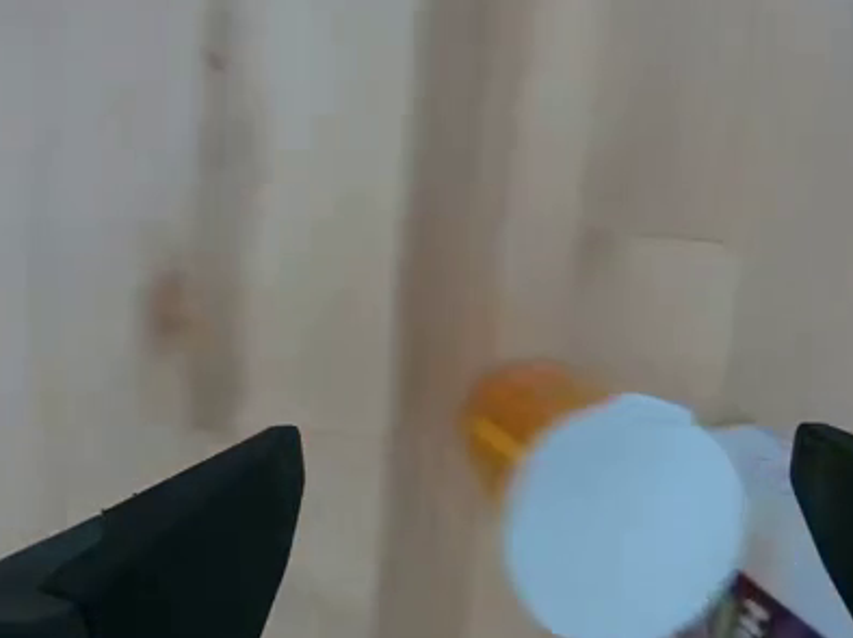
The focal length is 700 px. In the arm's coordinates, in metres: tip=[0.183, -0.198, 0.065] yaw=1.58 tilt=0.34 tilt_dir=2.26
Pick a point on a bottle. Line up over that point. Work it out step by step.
Bottle: pixel (659, 546)
Where the gripper would land: (527, 437)
Gap right in the picture ≈ 0.025 m
Gap up in the picture ≈ -0.021 m
Picture right, in the arm's axes = (cos(yaw), sin(yaw)) = (cos(1.58), sin(1.58)) = (-0.009, 1.000)
Picture up, in the arm's axes = (-sin(yaw), cos(yaw)) = (-1.000, -0.009)
Move = gap right * picture right + gap up * picture up = 0.025 * (-0.009, 1.000) + (-0.021) * (-1.000, -0.009) = (0.021, 0.025) m
Target = tip + move = (0.183, -0.198) + (0.021, 0.025) = (0.204, -0.173) m
Length of the move = sqrt(0.021^2 + 0.025^2) = 0.033 m
Lined up before the move (within 0.02 m)? 0.033 >= 0.02, so no
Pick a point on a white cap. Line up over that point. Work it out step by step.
White cap: pixel (624, 513)
Where the gripper would land: (527, 437)
Gap right in the picture ≈ 0.018 m
Gap up in the picture ≈ -0.014 m
Picture right, in the arm's axes = (cos(yaw), sin(yaw)) = (cos(1.58), sin(1.58)) = (-0.009, 1.000)
Picture up, in the arm's axes = (-sin(yaw), cos(yaw)) = (-1.000, -0.009)
Move = gap right * picture right + gap up * picture up = 0.018 * (-0.009, 1.000) + (-0.014) * (-1.000, -0.009) = (0.014, 0.018) m
Target = tip + move = (0.183, -0.198) + (0.014, 0.018) = (0.197, -0.180) m
Length of the move = sqrt(0.014^2 + 0.018^2) = 0.023 m
Lined up before the move (within 0.02 m)? 0.023 >= 0.02, so no
